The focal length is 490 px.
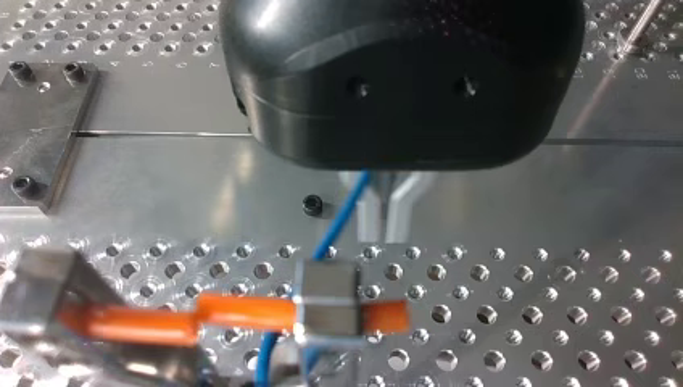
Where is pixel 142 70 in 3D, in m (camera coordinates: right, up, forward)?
(-0.122, 0.083, 0.293)

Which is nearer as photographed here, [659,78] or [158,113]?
[158,113]

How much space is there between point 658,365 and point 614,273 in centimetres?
4.3

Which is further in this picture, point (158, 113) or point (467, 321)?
point (158, 113)

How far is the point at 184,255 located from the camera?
0.751ft

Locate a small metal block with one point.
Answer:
(327,300)

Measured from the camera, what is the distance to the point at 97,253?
0.228 m

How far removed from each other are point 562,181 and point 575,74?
0.274ft

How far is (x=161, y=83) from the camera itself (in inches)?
11.33

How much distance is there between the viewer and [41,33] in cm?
30.9

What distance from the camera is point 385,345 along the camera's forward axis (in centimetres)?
20.8

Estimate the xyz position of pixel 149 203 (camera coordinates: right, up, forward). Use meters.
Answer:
(-0.098, 0.002, 0.243)

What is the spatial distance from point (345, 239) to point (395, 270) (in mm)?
28

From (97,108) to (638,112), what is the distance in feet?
1.012

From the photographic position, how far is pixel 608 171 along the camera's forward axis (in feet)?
0.853

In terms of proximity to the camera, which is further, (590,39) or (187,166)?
(590,39)

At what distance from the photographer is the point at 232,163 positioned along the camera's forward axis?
0.845ft

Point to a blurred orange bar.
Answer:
[244, 312]

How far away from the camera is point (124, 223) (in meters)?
0.237
